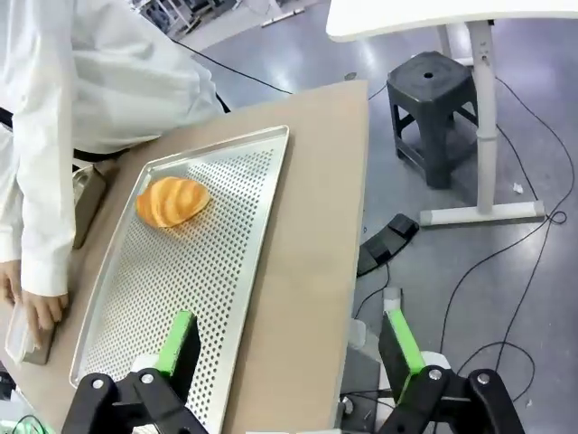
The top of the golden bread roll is 2 inches above the table.
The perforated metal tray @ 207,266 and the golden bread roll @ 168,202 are 4 inches apart.
